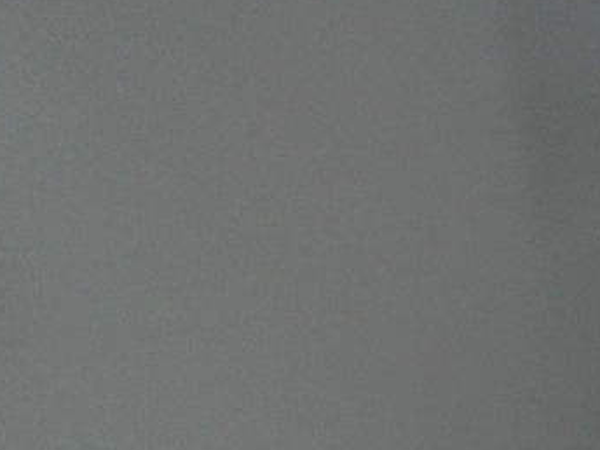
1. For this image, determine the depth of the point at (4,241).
I'd say 0.346 meters.
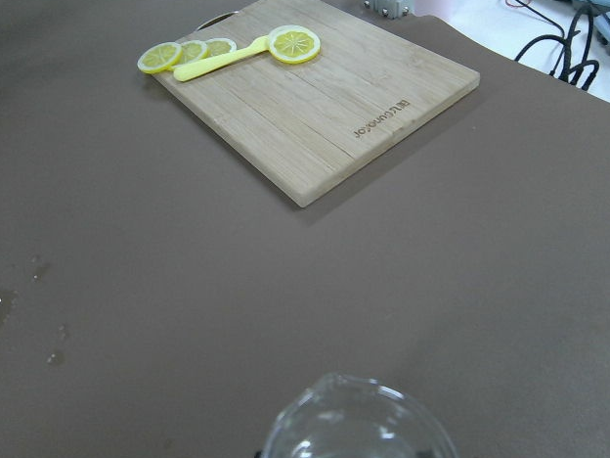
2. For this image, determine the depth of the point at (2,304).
I'd say 0.379 meters.
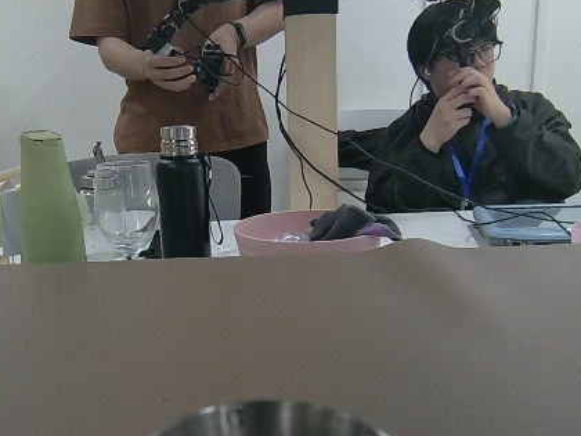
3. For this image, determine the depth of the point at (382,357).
I'd say 0.419 meters.
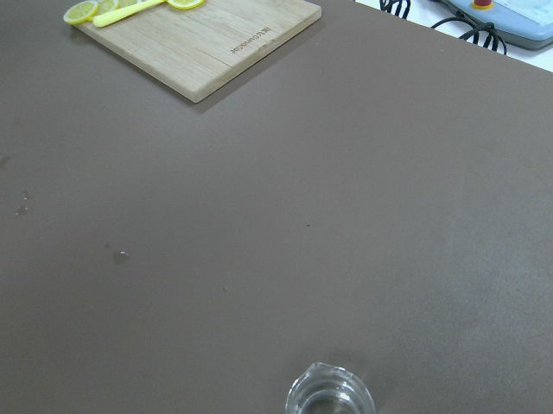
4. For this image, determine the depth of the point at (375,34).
I'd say 0.544 meters.
